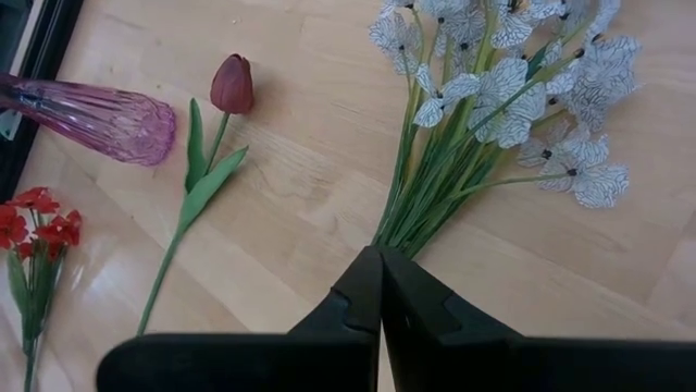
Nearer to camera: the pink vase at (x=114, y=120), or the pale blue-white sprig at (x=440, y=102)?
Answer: pale blue-white sprig
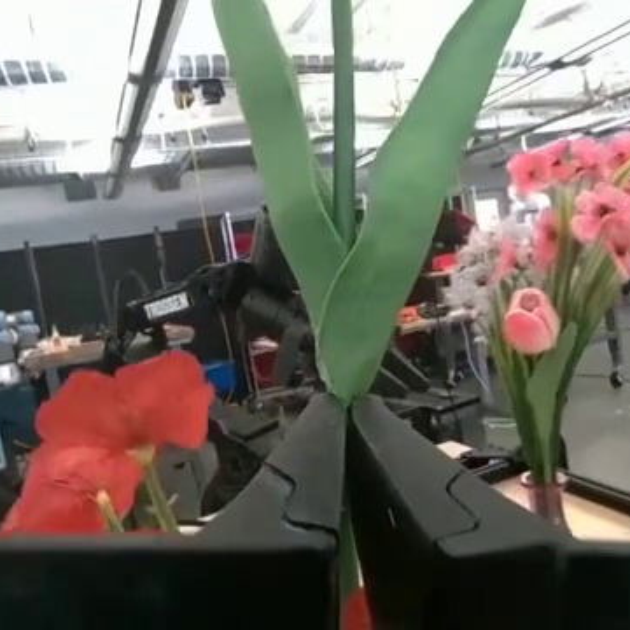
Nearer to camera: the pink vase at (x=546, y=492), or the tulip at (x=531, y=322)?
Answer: tulip
